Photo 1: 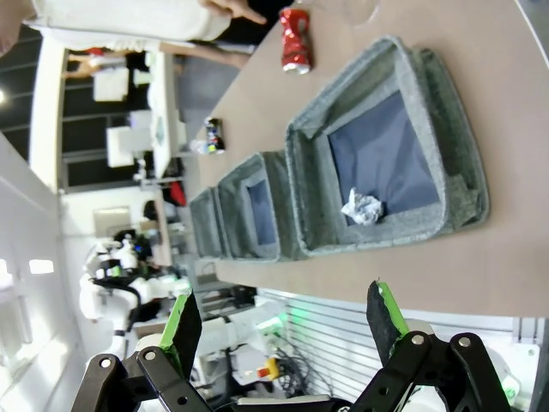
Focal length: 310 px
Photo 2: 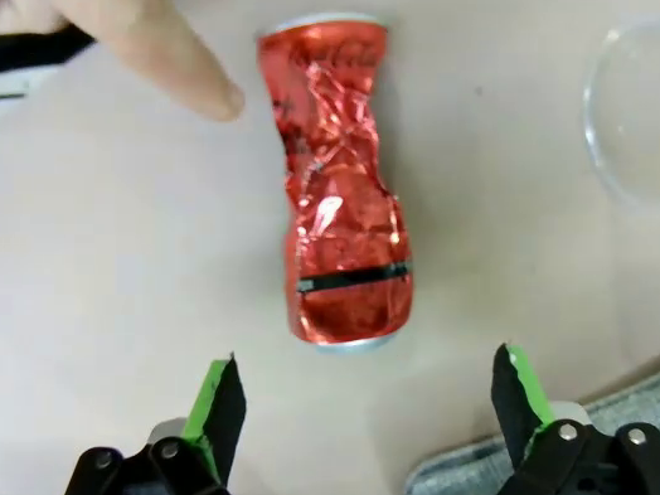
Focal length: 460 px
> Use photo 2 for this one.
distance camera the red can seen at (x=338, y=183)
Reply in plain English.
The distance from the camera to the red can seen at (x=338, y=183) comes out to 0.16 m.
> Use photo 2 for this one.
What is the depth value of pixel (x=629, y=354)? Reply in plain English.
The depth at pixel (x=629, y=354) is 0.21 m.
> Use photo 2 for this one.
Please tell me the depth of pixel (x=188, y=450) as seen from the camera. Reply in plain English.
Pixel (x=188, y=450) lies at roughly 0.09 m from the camera.
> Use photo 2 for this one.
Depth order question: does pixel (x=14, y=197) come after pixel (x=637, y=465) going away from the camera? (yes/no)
Yes
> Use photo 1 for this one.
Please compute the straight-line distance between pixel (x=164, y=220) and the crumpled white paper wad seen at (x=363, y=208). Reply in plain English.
A straight line from pixel (x=164, y=220) to the crumpled white paper wad seen at (x=363, y=208) would be 2.16 m long.
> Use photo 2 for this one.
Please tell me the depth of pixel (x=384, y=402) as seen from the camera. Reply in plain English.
Looking through the camera, pixel (x=384, y=402) is about 0.23 m away.
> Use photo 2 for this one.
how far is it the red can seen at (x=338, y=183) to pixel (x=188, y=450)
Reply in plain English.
The distance of the red can seen at (x=338, y=183) from pixel (x=188, y=450) is about 0.10 m.
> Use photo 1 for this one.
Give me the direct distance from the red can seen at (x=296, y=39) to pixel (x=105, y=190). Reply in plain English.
The straight-line distance between the red can seen at (x=296, y=39) and pixel (x=105, y=190) is 6.17 m.
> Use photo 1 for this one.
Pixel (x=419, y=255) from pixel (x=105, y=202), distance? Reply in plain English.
The estimated distance from pixel (x=105, y=202) to pixel (x=419, y=255) is 6.32 m.
